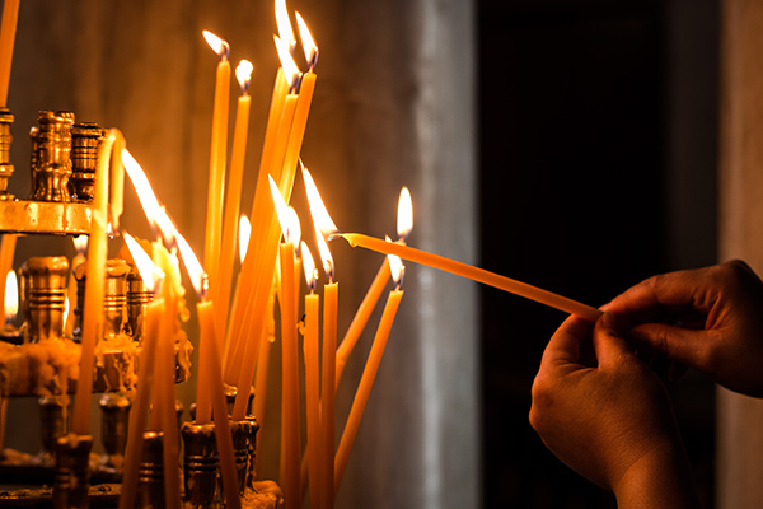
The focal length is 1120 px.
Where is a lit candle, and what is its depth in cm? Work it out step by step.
Location: (260, 252)
Endpoints: (237, 416), (290, 57)
Apparent size = sqrt((290 - 237)^2 + (416 - 57)^2) = 363 px
Physical size ≈ 23.2 cm
Depth = focal length * physical size / apparent size = 1120 * 23.2 / 363 = 71.6 cm
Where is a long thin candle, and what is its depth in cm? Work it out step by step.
Location: (94, 281)
Endpoints: (79, 434), (112, 129)
Apparent size = sqrt((112 - 79)^2 + (434 - 129)^2) = 307 px
Physical size ≈ 17.0 cm
Depth = focal length * physical size / apparent size = 1120 * 17.0 / 307 = 62.0 cm
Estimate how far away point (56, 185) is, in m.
0.69
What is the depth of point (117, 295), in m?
0.69
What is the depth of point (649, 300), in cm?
86.2
